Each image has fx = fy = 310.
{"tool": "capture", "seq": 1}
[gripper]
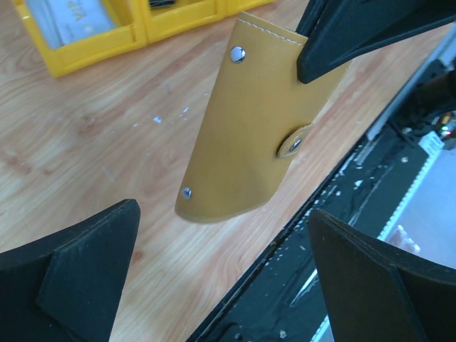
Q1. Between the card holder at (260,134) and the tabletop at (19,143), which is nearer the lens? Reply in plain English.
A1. The card holder is closest.

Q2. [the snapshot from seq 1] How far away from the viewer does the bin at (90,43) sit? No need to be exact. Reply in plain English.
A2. 34 centimetres.

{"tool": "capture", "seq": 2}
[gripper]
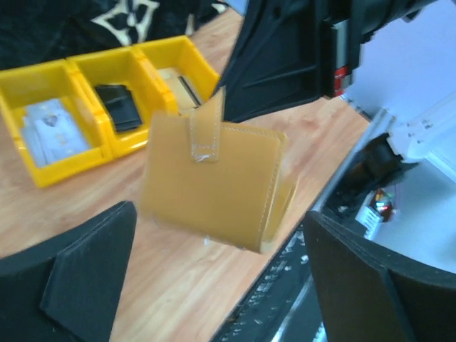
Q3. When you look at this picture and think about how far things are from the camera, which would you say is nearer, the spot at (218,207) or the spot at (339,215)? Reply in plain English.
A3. The spot at (218,207) is in front.

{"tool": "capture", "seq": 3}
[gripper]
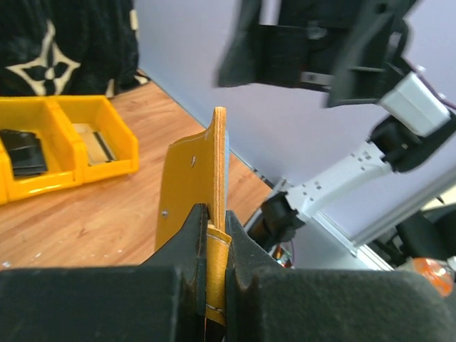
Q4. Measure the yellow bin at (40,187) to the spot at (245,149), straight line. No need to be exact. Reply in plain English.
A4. Looks like 64 centimetres.

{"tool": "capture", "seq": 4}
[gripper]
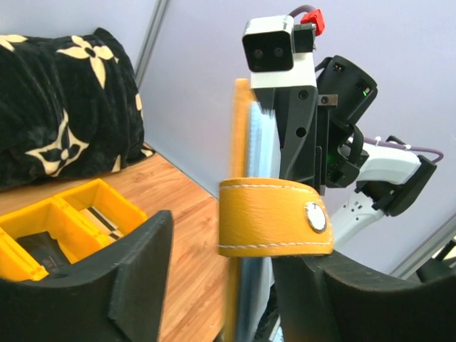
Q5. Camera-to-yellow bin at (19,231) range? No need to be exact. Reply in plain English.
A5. 53 centimetres or so.

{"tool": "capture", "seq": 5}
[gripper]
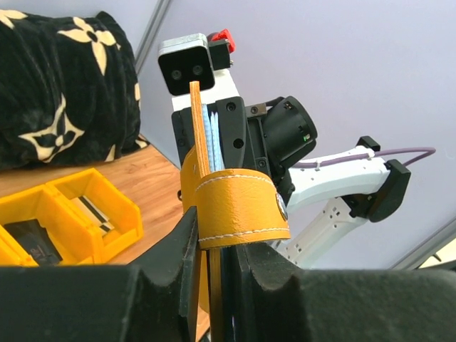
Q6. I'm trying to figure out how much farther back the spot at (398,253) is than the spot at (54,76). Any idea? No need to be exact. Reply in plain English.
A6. Roughly 26 centimetres farther from the camera.

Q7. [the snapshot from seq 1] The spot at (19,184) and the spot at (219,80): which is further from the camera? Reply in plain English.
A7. It would be the spot at (19,184).

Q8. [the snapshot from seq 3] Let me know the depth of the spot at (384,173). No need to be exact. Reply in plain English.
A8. Maybe 57 centimetres.

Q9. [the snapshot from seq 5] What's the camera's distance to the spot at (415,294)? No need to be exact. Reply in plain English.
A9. The depth is 3 centimetres.

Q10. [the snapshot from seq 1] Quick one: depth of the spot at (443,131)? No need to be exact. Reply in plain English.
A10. About 58 centimetres from the camera.

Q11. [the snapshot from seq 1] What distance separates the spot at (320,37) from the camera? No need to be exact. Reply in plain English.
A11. About 12 centimetres.

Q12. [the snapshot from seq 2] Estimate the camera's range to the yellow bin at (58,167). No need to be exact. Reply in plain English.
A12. It's 44 centimetres away.

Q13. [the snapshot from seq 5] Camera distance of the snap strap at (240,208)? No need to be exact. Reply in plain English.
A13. That's 11 centimetres.

